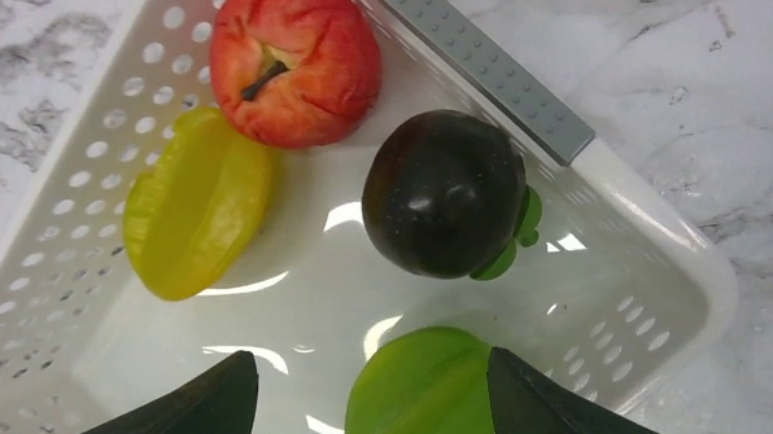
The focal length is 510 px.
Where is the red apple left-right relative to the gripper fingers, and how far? 0.027 metres to the left
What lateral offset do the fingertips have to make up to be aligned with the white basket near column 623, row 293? 0.108 metres to the right
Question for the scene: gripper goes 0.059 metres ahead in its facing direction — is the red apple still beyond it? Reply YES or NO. YES
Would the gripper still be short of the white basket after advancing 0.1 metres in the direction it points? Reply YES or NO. NO
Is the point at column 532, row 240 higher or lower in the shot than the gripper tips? higher
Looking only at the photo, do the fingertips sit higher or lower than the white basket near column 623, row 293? lower
